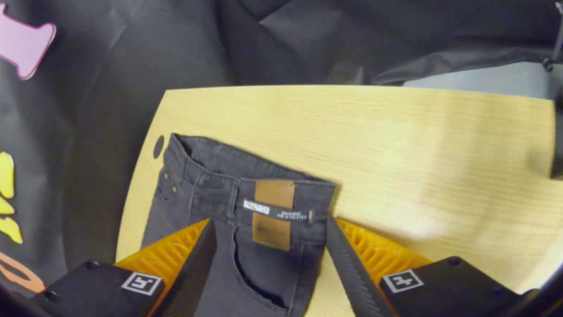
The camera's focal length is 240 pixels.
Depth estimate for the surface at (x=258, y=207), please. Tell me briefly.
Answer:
It's about 7.7 inches away.
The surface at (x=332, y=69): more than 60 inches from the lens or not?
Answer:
Nope
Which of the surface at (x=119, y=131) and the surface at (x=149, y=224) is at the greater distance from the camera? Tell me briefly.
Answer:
Looks like the surface at (x=119, y=131).
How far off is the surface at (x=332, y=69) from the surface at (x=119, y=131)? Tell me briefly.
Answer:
Around 33.3 inches, point to point.
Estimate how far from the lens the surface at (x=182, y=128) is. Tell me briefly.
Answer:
Depth: 15.6 inches.
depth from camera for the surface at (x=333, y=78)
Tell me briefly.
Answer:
38.1 inches.
